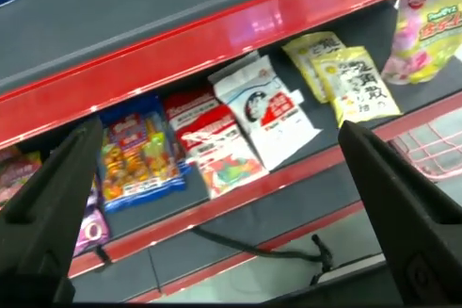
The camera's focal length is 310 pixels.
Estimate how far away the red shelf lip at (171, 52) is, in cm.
24.9
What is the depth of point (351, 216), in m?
1.045
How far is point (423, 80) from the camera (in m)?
0.670
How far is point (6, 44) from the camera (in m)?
0.276
